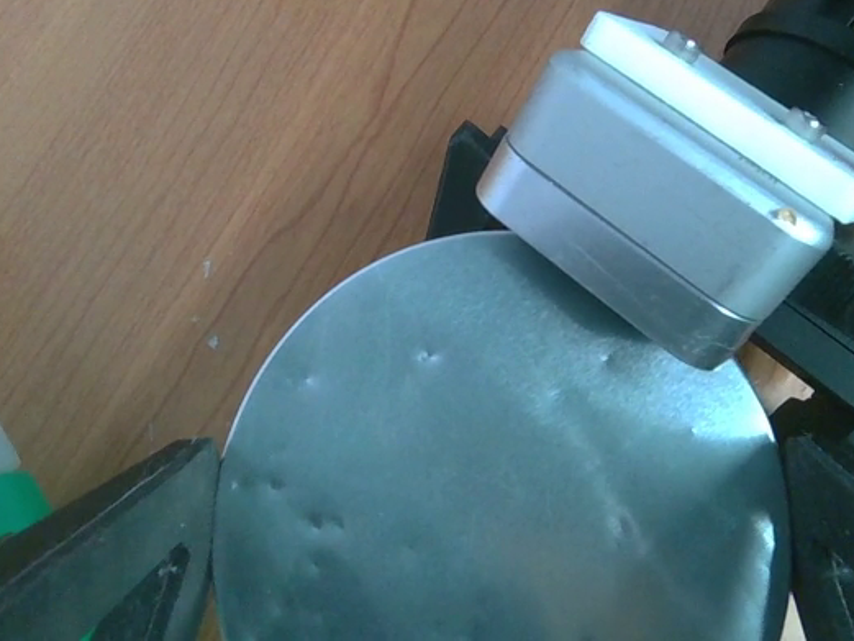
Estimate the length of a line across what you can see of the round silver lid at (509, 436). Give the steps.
True size ≈ 7.7 cm
Endpoints: (231, 436), (771, 436)
Apparent size = 771 - 231 = 540 px
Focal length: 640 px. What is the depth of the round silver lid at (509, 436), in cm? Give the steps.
Depth = focal length · true size / apparent size = 640 · 7.7 / 540 = 9.1 cm
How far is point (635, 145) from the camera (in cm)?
7.8
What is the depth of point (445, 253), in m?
0.10
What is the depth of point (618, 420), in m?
0.09
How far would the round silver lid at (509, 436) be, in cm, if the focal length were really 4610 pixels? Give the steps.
Depth = focal length · true size / apparent size = 4610 · 7.7 / 540 = 65.7 cm
